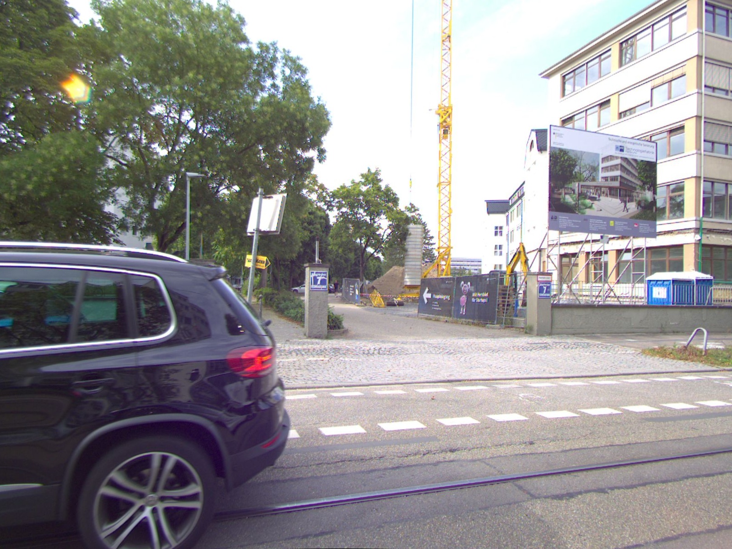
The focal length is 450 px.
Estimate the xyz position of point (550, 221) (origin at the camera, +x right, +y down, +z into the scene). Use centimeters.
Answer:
(635, -174, 1586)

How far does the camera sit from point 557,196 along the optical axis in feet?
52.6

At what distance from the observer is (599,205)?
16666 mm

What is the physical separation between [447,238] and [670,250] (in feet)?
56.8

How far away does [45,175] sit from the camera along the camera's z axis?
14666 millimetres

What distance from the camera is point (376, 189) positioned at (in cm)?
4182

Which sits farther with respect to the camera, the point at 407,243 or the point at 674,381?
the point at 407,243

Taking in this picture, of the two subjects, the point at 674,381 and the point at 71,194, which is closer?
the point at 674,381

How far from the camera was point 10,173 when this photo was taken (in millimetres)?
14399

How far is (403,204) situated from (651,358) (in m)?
31.8

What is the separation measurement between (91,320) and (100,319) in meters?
0.08

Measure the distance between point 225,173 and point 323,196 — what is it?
2771 cm

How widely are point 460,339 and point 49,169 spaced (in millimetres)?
14258

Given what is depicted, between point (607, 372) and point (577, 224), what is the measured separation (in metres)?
8.43

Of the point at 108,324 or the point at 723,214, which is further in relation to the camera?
the point at 723,214

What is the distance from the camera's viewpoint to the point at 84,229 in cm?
1703

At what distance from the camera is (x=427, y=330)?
14552 mm

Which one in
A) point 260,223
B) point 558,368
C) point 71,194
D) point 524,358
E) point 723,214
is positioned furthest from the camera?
point 723,214

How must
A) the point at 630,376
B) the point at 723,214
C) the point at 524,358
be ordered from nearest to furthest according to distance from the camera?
the point at 630,376, the point at 524,358, the point at 723,214

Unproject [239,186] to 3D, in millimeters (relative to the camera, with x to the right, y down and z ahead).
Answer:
(-5107, -3380, 17930)

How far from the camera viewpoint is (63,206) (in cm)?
1688

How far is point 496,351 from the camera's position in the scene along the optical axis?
11.1m

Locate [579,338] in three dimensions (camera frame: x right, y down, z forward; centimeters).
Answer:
(626, 182, 1355)
